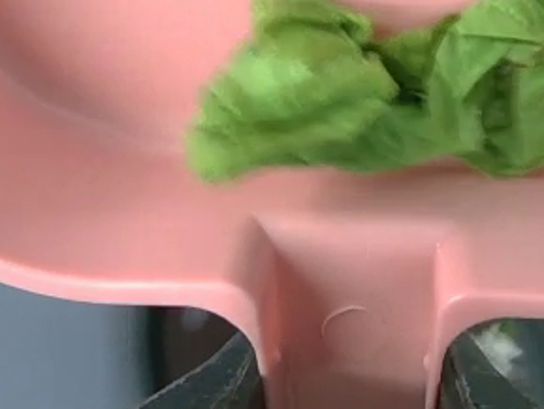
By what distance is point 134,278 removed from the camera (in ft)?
0.342

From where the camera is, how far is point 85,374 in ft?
1.157

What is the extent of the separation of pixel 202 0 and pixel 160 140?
2.5cm

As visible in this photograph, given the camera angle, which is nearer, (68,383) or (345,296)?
(345,296)

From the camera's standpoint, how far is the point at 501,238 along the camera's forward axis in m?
0.105

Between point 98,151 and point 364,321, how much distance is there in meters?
0.052

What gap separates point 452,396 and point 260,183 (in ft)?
0.157

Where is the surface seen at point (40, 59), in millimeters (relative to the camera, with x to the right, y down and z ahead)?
(-36, -23, 125)

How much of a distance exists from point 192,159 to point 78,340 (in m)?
0.252

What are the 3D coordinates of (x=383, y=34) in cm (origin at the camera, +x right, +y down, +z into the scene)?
(1.8, -2.7, 11.6)

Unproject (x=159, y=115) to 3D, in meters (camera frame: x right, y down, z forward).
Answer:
(-0.018, -0.015, 0.128)

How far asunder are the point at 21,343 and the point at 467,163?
25.8cm

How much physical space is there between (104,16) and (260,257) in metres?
0.045

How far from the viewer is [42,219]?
11.2 cm

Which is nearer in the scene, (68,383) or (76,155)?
(76,155)

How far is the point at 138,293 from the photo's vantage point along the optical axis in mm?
104

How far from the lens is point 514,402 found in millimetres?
89

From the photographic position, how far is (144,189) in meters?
0.122

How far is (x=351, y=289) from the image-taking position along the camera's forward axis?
0.364 feet

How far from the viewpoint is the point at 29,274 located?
0.336 ft
